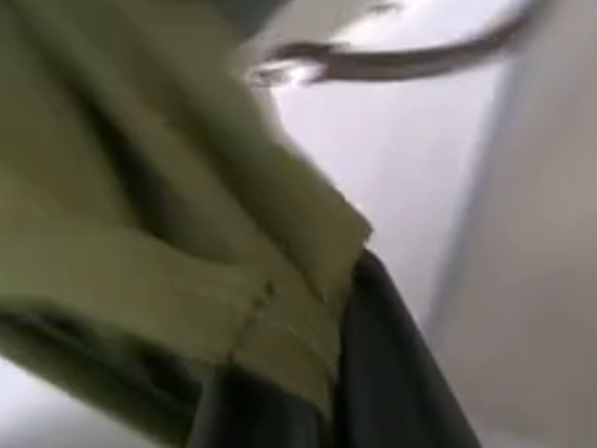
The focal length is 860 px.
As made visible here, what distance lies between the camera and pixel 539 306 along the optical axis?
3.346ft

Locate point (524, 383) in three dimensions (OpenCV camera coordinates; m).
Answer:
(0.257, 0.183, 0.998)

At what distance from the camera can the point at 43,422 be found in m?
0.827

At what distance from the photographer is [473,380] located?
104.3 centimetres

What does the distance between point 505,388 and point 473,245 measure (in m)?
0.193

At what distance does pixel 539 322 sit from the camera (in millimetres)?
1013

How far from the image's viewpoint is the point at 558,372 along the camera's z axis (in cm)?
97.5

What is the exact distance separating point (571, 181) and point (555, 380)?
0.779 feet

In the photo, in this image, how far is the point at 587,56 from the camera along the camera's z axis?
1.082 m

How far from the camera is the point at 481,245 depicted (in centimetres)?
110.4

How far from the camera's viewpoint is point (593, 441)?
3.021 feet

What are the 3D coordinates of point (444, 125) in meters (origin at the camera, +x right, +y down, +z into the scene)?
(0.182, -0.123, 1.114)

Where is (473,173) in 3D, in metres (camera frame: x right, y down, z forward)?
(0.225, -0.064, 1.145)

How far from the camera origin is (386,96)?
1.050 meters
